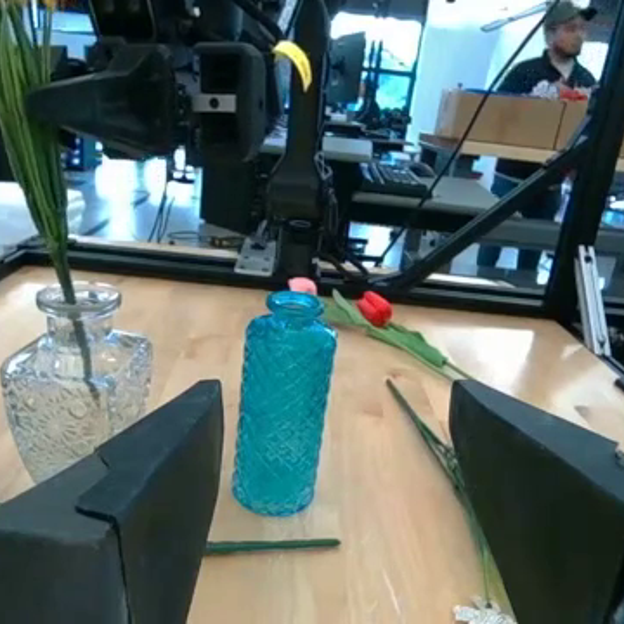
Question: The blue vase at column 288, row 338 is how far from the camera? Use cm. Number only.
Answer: 31.0

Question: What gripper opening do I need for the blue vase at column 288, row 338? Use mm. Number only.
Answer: 50

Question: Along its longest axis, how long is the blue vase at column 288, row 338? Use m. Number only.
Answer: 0.136

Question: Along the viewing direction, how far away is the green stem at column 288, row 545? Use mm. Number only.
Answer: 324

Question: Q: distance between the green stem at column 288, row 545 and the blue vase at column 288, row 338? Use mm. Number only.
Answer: 121

